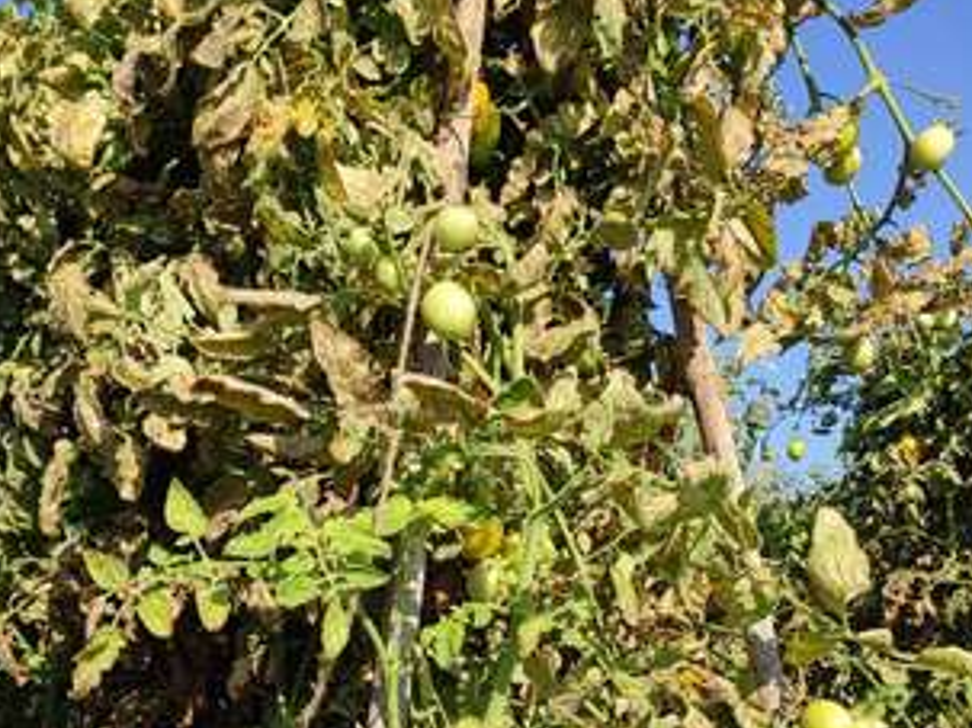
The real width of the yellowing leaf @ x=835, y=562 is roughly 5 centimetres.
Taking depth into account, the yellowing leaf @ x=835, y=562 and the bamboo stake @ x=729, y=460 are 35 centimetres apart.
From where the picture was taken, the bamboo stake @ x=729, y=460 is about 175 centimetres away.
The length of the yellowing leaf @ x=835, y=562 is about 9 centimetres.
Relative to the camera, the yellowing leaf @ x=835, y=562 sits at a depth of 142 centimetres.
